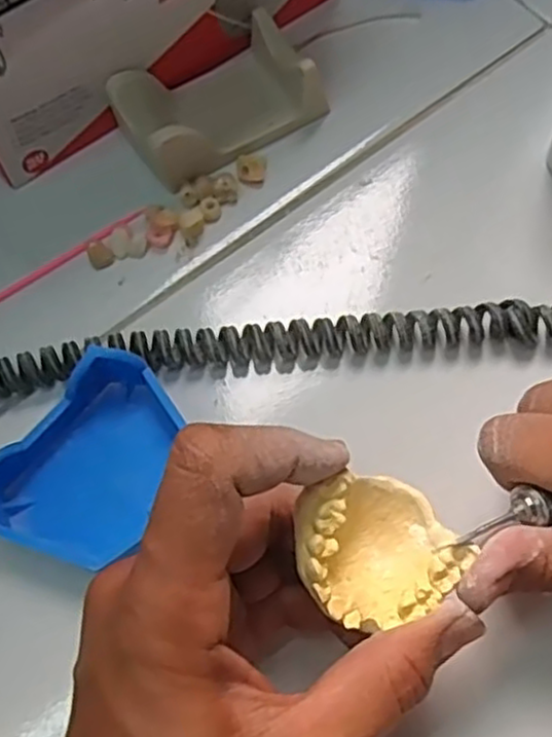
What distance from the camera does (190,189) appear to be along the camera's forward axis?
33.5cm

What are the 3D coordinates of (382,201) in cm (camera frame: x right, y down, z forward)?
(4.9, -7.6, 34.0)

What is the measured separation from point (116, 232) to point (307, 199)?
0.290 feet

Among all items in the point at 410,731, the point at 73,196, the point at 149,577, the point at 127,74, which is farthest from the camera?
the point at 73,196

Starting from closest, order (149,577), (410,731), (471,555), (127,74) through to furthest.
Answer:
(149,577) < (471,555) < (410,731) < (127,74)

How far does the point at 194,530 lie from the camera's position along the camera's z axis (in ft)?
0.61

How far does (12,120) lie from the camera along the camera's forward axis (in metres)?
0.31

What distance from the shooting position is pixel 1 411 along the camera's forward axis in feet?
1.00

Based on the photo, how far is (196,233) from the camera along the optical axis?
33.4 centimetres

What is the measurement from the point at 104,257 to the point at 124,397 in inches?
2.62

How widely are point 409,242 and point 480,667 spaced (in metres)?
0.18

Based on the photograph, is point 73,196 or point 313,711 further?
point 73,196

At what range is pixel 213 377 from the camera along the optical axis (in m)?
0.31

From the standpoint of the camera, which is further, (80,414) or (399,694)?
(80,414)

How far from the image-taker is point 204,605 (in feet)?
0.62

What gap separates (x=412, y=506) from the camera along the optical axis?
9.31 inches

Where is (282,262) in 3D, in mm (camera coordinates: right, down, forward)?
(3, -47, 329)

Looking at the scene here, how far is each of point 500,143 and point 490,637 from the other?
228 mm

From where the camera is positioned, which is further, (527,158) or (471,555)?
(527,158)

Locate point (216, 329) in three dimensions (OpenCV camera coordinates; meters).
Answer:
(-0.025, -0.016, 0.306)

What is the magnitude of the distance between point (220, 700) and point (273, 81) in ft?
0.92

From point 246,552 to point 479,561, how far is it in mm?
72

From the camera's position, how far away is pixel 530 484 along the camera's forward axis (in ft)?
0.76
